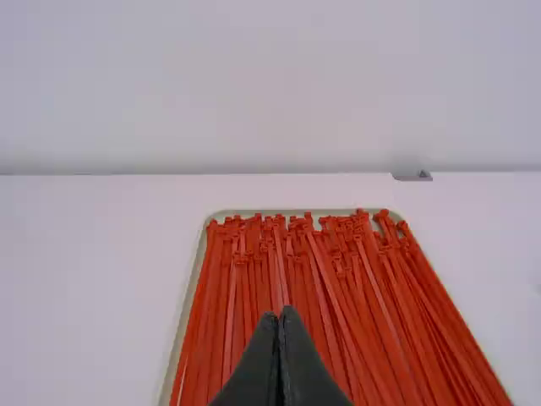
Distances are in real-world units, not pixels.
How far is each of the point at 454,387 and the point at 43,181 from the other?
0.613 metres

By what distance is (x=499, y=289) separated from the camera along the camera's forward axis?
0.351 meters

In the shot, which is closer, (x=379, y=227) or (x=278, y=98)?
(x=379, y=227)

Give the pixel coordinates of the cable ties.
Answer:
[338,296]

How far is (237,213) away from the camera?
45.2cm

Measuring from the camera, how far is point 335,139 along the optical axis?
0.564 metres

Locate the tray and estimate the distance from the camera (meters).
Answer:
[190, 296], 0.334 meters

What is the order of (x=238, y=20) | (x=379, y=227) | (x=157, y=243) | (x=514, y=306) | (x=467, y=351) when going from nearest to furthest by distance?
(x=467, y=351) < (x=514, y=306) < (x=157, y=243) < (x=379, y=227) < (x=238, y=20)

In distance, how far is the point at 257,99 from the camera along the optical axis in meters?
0.523

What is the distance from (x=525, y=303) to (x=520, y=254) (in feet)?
0.284

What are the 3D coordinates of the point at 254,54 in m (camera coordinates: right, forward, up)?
(-0.034, 0.488, 0.225)

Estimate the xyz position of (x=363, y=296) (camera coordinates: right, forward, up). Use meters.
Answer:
(0.085, 0.325, -0.089)

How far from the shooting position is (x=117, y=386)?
0.841 ft

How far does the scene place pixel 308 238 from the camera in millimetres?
394

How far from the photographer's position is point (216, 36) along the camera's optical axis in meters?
0.474

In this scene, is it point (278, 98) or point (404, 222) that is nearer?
point (404, 222)

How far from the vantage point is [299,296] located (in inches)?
12.82

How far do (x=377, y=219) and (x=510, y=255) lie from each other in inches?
6.36

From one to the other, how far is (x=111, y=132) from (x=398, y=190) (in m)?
0.477
